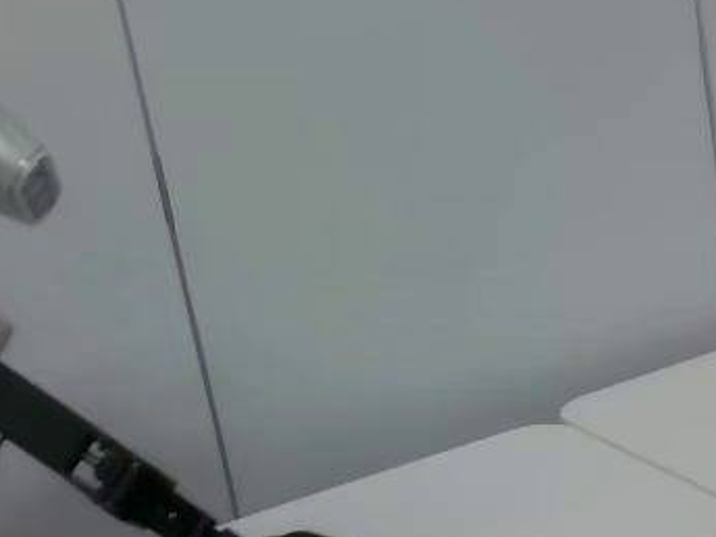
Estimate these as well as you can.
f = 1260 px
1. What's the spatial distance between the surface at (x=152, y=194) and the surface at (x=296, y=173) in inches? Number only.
3.8
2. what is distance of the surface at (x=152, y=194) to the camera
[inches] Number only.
32.1
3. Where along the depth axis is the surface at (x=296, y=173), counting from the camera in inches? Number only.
33.1
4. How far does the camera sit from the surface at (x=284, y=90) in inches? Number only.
32.6
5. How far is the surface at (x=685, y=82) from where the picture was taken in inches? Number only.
36.0
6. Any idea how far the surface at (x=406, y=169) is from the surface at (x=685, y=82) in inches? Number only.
8.6
